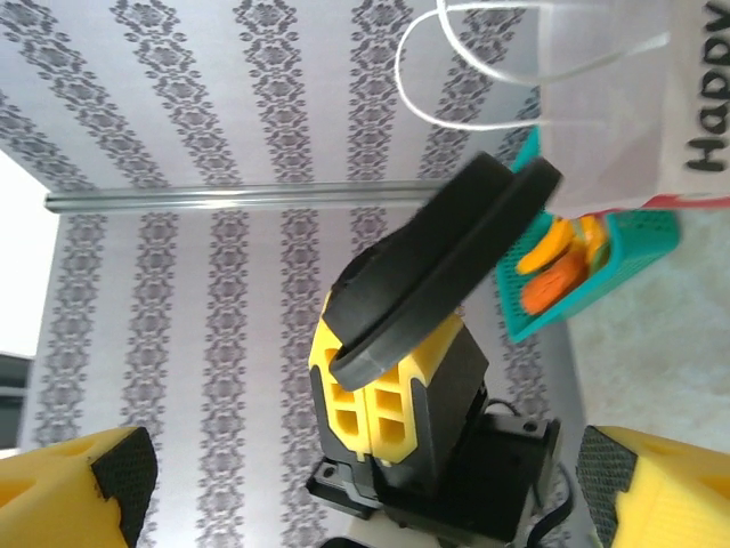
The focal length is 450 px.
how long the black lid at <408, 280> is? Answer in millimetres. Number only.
64

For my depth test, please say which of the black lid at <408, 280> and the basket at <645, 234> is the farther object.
basket

